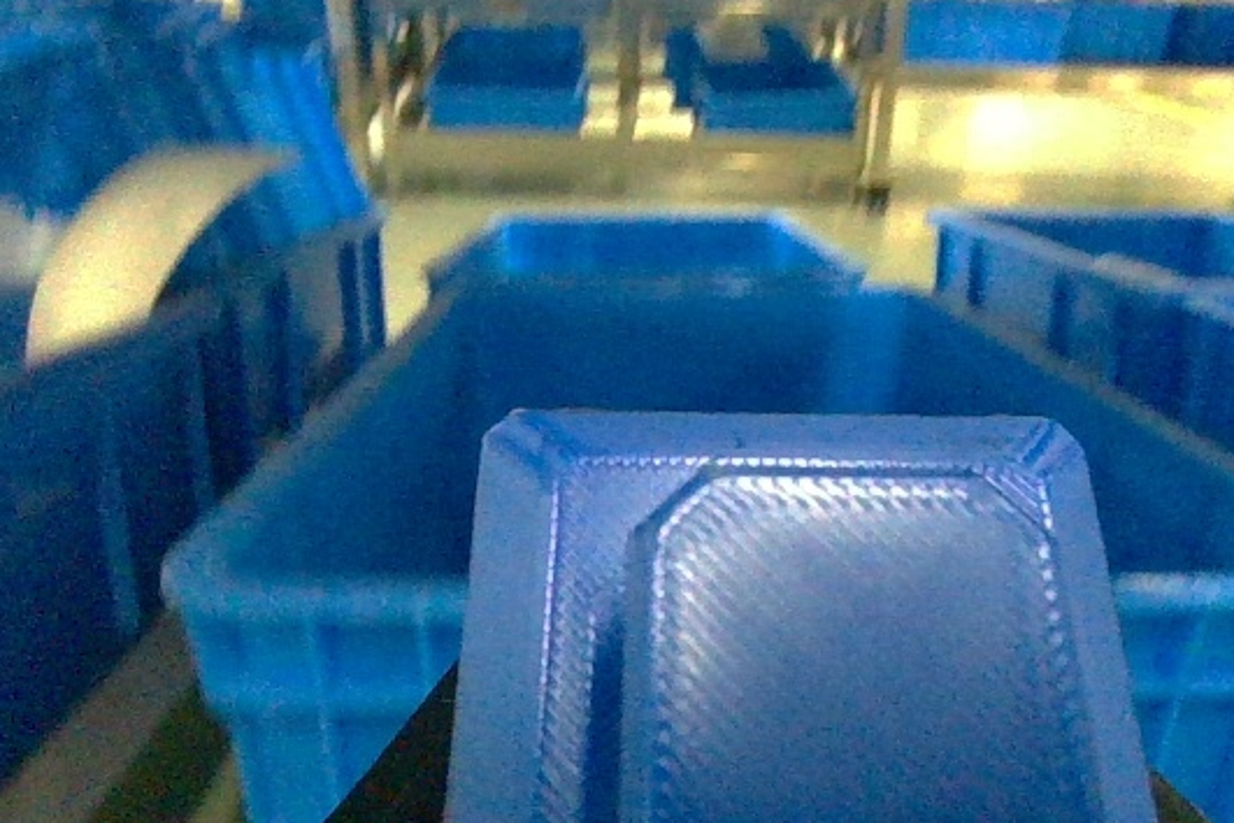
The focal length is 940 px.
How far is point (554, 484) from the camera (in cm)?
6.4
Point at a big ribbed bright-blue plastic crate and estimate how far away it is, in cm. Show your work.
Position in the image: (747, 668)
Opposite edges: (458, 690), (1128, 690)
Span in pixels = 1128 - 458 = 670 px
Physical span ≈ 4.5 cm
Distance = focal length * physical span / span in pixels = 940 * 4.5 / 670 = 6.3 cm
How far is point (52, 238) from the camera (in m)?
0.618
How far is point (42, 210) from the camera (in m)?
0.612
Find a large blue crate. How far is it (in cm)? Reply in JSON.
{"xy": [317, 591], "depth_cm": 21.9}
